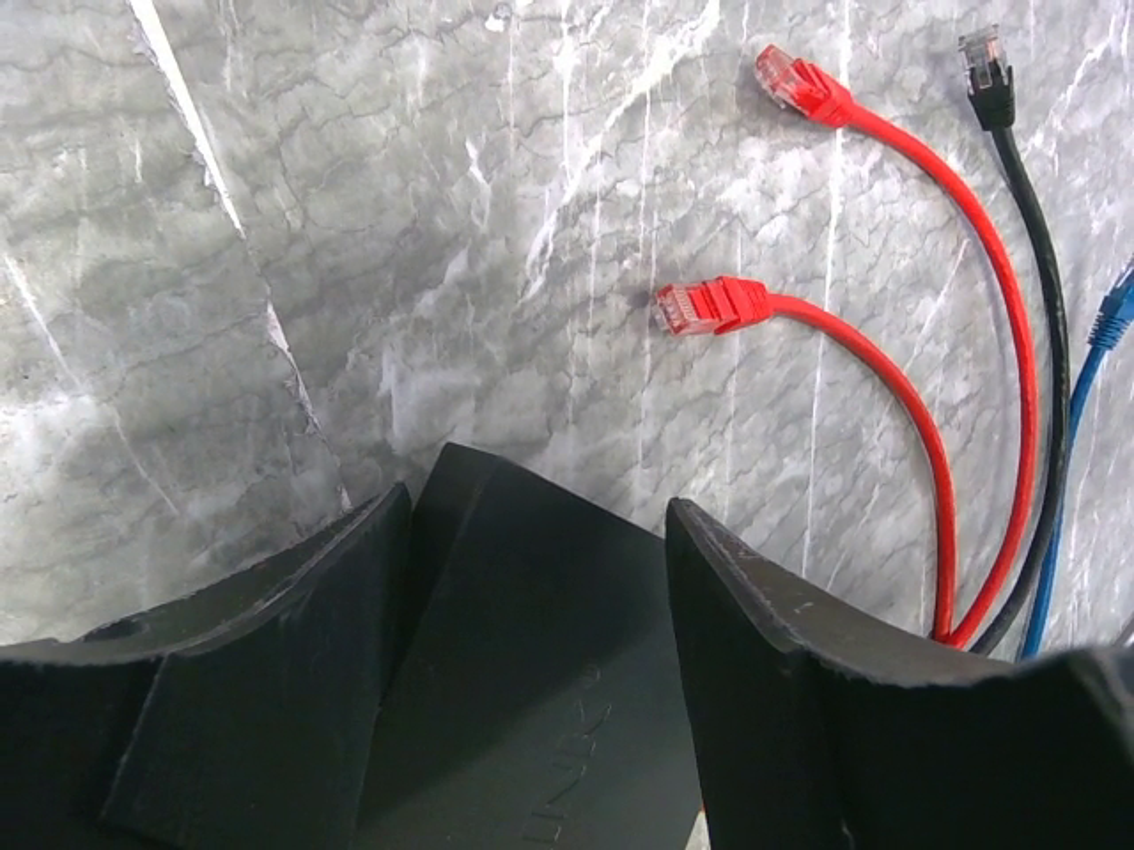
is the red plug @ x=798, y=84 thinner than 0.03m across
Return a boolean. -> True
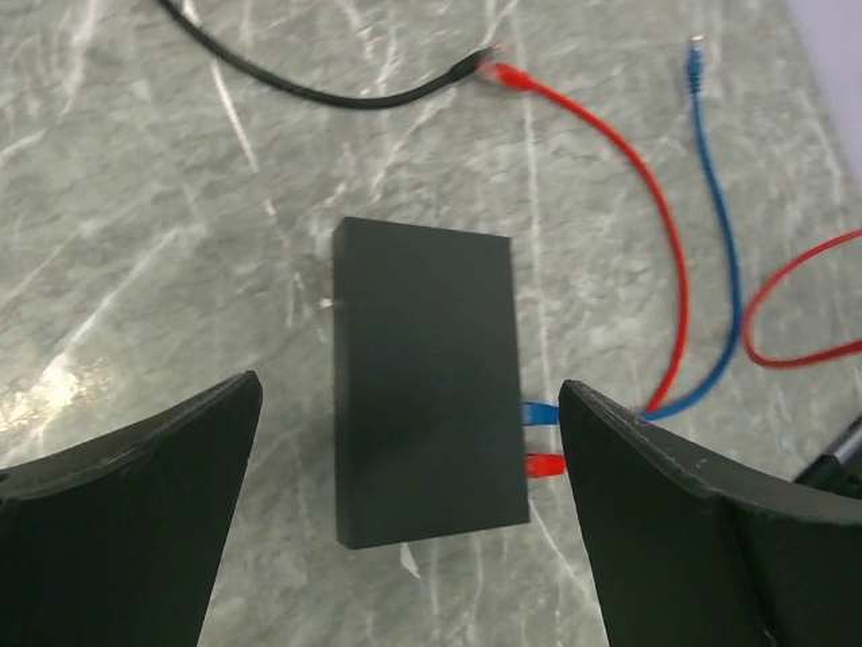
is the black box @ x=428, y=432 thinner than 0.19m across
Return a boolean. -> True
